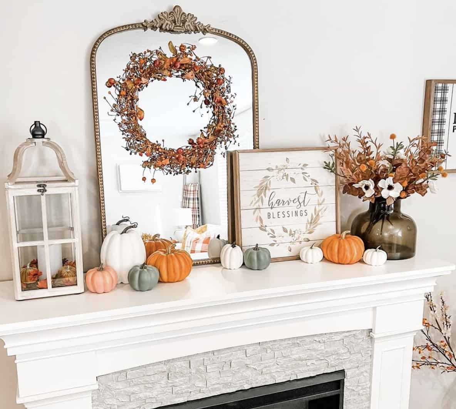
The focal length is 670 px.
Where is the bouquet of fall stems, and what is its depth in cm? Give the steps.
Pixel: (386, 166)
Endpoints: (324, 163), (446, 173)
Apparent span = sqrt((446 - 324)^2 + (173 - 163)^2) = 122 px
True span: about 42.6 cm
Distance from the camera = focal length * true span / apparent span = 670 * 42.6 / 122 = 234.0 cm
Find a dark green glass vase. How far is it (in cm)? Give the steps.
Pixel: (386, 229)
Endpoints: (360, 213), (415, 248)
Apparent span = sqrt((415 - 360)^2 + (248 - 213)^2) = 65 px
True span: about 23.1 cm
Distance from the camera = focal length * true span / apparent span = 670 * 23.1 / 65 = 238.1 cm
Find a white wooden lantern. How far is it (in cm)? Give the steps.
Pixel: (44, 226)
Endpoints: (36, 121), (50, 295)
Apparent span = sqrt((50 - 36)^2 + (295 - 121)^2) = 175 px
True span: about 52.3 cm
Distance from the camera = focal length * true span / apparent span = 670 * 52.3 / 175 = 200.2 cm
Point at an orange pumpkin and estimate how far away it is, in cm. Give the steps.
Pixel: (171, 264)
Endpoints: (148, 257), (191, 269)
Apparent span = sqrt((191 - 148)^2 + (269 - 257)^2) = 45 px
True span: about 14.1 cm
Distance from the camera = focal length * true span / apparent span = 670 * 14.1 / 45 = 209.9 cm
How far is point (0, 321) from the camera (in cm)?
185.2
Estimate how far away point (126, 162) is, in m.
2.179
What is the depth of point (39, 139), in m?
1.970
